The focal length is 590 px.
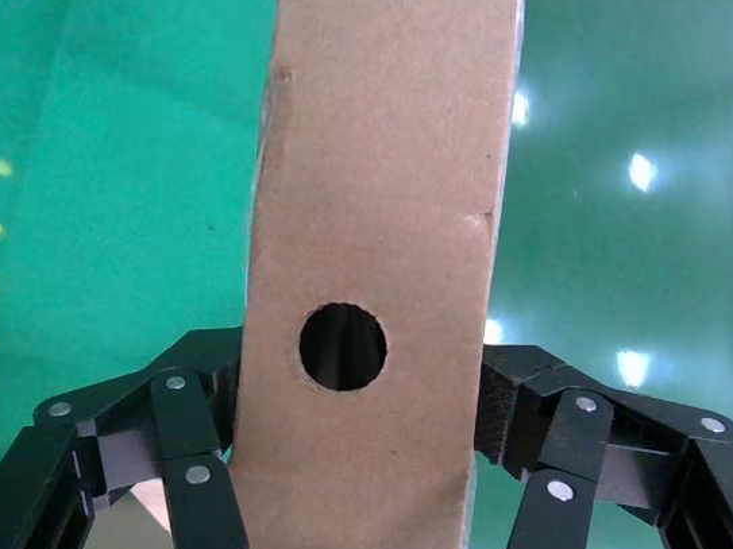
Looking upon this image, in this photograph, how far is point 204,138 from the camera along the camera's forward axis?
57.9cm

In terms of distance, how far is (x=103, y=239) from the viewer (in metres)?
0.523

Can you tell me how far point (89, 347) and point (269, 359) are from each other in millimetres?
458

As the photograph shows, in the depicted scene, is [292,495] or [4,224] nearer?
[292,495]

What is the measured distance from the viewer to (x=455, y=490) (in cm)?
12.0

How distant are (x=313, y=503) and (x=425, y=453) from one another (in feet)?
0.082

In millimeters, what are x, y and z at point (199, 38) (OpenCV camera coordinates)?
(-169, -238, 585)

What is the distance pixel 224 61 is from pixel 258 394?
55.1 centimetres

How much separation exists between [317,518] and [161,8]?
0.579 metres

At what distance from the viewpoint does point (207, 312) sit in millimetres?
566

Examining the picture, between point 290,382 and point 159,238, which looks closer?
point 290,382

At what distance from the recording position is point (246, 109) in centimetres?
60.4

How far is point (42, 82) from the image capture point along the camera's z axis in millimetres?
508

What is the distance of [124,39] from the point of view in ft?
1.796

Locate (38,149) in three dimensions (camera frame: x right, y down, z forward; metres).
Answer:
(-0.294, -0.113, 0.501)

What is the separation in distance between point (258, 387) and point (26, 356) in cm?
46.0

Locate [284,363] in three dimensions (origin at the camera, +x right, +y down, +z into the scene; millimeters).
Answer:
(-17, 18, 118)

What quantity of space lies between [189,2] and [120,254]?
0.870 ft

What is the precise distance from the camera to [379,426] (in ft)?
0.391

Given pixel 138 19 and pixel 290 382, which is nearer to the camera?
pixel 290 382

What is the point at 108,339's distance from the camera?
0.519m
